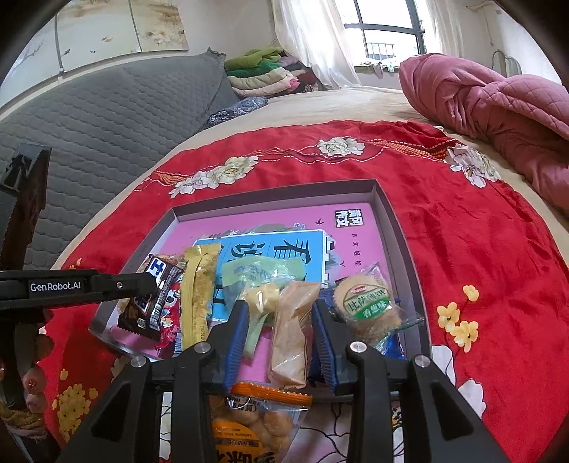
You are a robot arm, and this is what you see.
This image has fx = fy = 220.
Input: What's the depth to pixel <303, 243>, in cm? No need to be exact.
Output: around 23 centimetres
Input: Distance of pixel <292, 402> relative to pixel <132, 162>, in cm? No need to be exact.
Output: around 92 centimetres
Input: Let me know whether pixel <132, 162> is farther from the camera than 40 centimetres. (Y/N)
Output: Y
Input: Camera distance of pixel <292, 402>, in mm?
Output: around 93 millimetres
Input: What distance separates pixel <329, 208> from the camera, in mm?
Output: around 259 millimetres
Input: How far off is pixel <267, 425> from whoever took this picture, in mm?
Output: around 88 millimetres
